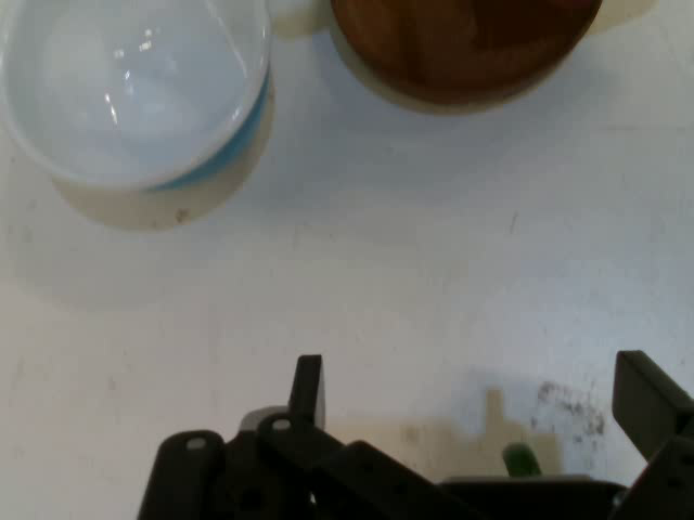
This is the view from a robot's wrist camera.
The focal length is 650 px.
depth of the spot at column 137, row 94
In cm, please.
Looks like 39.2cm.
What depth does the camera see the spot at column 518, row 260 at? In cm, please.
It's about 34.8cm away.
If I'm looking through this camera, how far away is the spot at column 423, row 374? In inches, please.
13.6in from the camera.
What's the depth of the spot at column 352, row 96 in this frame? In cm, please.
The spot at column 352, row 96 sits about 38.3cm away.
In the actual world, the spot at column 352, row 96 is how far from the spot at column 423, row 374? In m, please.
I'd say 0.164m.
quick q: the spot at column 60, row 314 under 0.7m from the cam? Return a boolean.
true
